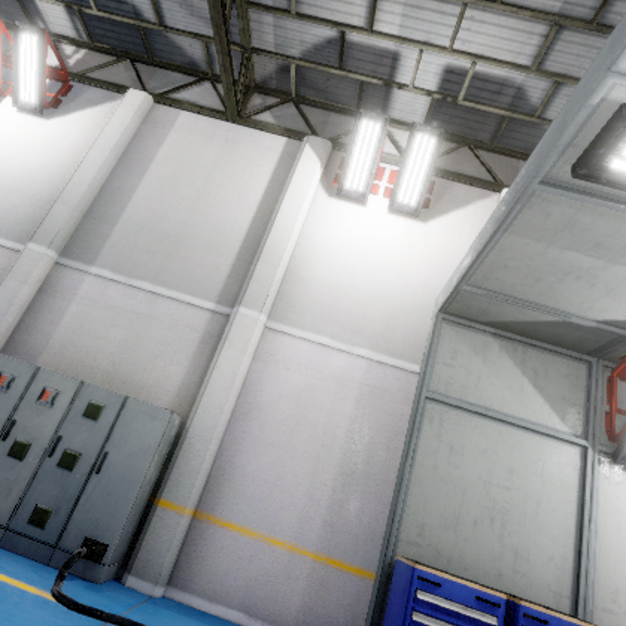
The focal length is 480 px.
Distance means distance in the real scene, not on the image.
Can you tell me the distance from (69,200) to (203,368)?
13.3 feet

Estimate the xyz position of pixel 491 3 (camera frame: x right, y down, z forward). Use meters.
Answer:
(2.74, -4.77, 7.08)

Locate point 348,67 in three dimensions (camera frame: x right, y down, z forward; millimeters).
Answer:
(675, -4768, 8976)

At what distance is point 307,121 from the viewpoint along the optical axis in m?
9.72

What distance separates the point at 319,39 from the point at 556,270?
6.55 m

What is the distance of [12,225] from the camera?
8.58 m

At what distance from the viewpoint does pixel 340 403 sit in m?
7.59

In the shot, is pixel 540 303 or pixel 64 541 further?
pixel 64 541

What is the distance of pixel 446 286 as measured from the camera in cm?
591

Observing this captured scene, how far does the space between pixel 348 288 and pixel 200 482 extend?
386cm

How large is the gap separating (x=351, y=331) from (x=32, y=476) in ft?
16.4

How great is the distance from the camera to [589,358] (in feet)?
19.3

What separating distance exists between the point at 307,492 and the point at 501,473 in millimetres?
2873

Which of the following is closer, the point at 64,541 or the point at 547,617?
the point at 547,617

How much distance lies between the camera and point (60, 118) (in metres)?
9.55

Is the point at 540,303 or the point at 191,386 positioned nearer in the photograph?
the point at 540,303

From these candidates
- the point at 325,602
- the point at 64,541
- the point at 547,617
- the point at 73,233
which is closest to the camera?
the point at 547,617

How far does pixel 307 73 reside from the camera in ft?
30.8

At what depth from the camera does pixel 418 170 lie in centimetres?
853

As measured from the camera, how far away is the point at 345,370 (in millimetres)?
7792

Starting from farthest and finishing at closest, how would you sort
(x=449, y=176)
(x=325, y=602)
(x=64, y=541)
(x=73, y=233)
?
(x=449, y=176) → (x=73, y=233) → (x=325, y=602) → (x=64, y=541)

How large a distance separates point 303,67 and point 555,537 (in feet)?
28.8

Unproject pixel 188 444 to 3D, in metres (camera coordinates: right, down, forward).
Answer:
(-1.82, 1.90, 7.07)
